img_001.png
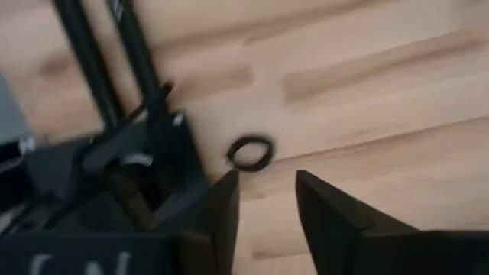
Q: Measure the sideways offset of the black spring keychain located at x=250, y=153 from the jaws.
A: Left 0.006 meters.
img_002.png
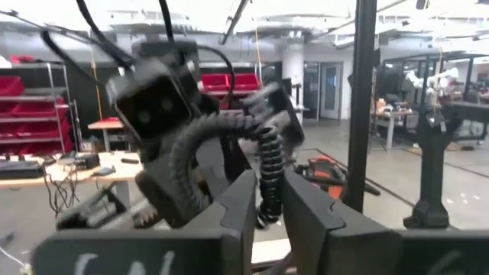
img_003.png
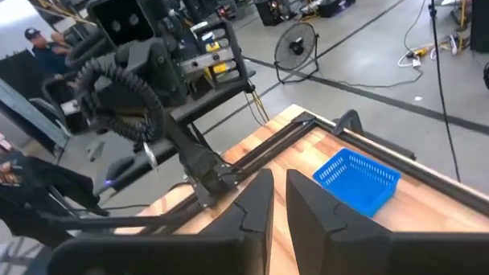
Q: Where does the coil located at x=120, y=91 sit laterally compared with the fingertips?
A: Left 0.100 meters.
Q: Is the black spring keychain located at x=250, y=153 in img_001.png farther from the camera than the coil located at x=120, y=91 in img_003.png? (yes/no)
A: Yes.
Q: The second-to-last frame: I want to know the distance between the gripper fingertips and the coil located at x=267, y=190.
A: 0.008 meters.
